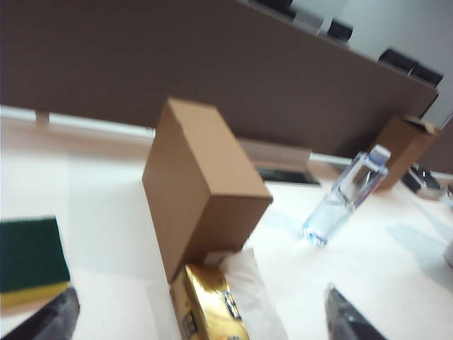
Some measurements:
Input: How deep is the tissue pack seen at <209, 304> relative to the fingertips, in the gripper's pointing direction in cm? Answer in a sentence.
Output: The axial distance from the jaws to the tissue pack seen at <209, 304> is 19.1 cm.
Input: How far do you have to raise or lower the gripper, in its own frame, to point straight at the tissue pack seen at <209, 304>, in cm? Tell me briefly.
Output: It's 24.1 cm down.
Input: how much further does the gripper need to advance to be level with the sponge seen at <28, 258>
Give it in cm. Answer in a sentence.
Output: The forward distance from the fingertips along the gripper's axis to the sponge seen at <28, 258> is 20.3 cm.
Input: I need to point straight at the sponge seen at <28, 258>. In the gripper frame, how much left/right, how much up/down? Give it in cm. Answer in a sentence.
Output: Move the gripper 22.2 cm to the left and 18.4 cm down.
